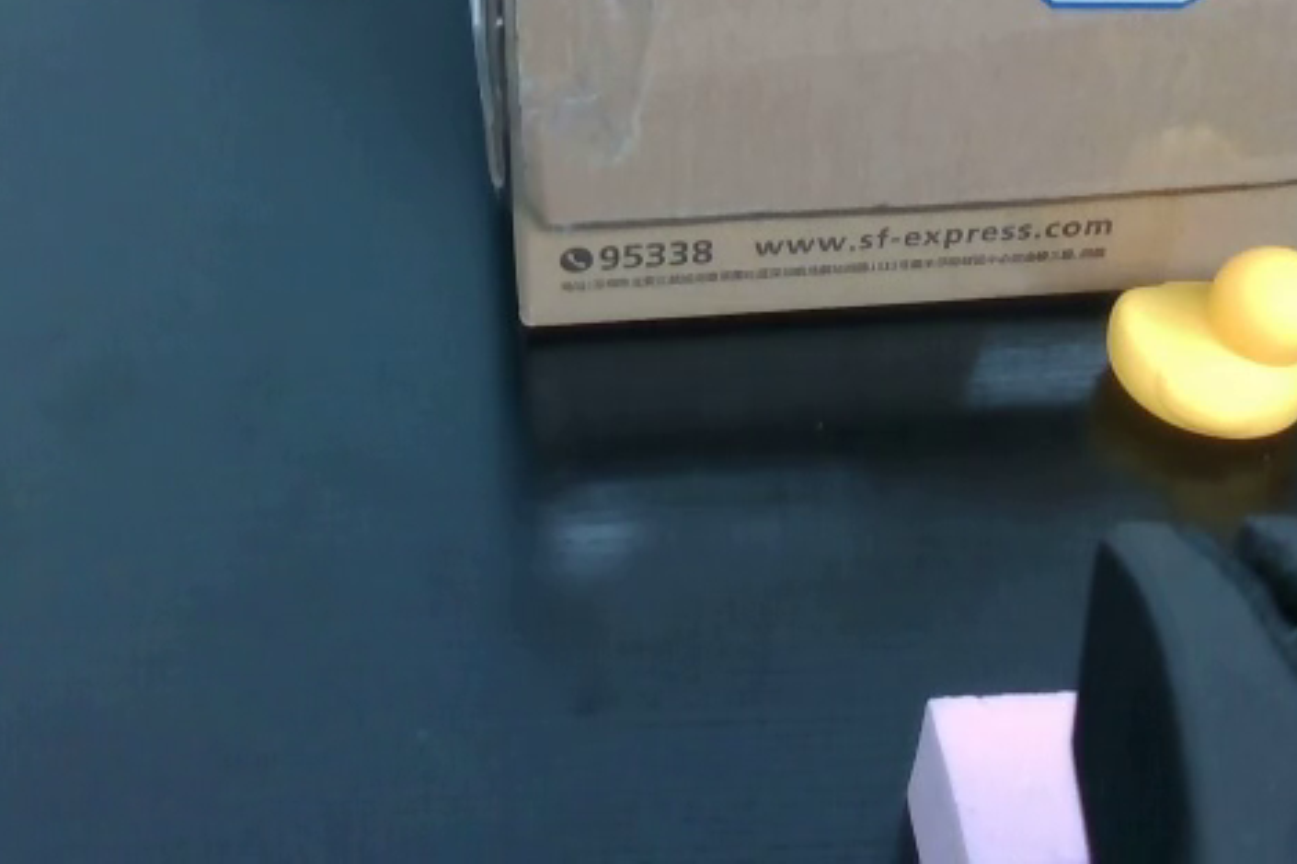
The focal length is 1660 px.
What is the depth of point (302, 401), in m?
0.428
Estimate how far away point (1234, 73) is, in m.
0.402
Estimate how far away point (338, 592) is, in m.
0.382
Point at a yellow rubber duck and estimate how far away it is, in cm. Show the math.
Pixel: (1226, 340)
Endpoints: (1211, 283), (1263, 435)
Apparent size = √((1263 - 1211)² + (435 - 283)²) = 161 px
Real size ≈ 3.9 cm
Distance = focal length × real size / apparent size = 1660 × 3.9 / 161 = 40.2 cm
